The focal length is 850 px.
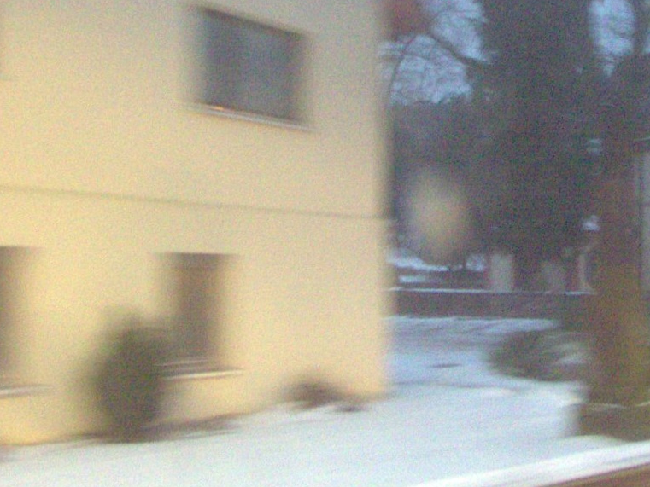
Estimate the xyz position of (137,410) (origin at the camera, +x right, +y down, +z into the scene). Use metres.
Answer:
(-1.76, 1.55, 8.44)

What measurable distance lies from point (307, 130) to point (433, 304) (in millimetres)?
28235

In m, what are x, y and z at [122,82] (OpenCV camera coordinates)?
(-1.99, -1.54, 9.04)

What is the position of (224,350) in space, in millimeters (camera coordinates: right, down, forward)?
(-1116, 1186, 9903)

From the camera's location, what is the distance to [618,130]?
1377 centimetres

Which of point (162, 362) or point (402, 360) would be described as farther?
point (402, 360)

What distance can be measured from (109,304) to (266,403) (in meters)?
2.19

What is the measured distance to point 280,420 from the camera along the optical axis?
31.0ft

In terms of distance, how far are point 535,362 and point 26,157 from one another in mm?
7810

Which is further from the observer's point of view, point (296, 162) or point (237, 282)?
point (296, 162)

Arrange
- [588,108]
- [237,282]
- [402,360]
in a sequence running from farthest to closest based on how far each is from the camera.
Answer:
[402,360], [588,108], [237,282]

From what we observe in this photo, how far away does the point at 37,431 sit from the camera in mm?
8314

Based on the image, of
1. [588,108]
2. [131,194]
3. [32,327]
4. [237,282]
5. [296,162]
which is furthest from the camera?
[588,108]

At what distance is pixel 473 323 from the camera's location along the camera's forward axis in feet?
101

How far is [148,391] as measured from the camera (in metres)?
8.47

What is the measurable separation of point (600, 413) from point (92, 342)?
491cm

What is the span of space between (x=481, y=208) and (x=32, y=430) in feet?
101

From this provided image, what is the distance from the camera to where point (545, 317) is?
1426 centimetres

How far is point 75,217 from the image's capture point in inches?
340

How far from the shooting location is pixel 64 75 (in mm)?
8677

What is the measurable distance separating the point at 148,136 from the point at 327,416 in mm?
3433

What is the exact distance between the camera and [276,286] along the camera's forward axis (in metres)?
10.1

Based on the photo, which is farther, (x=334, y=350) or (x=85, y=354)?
(x=334, y=350)
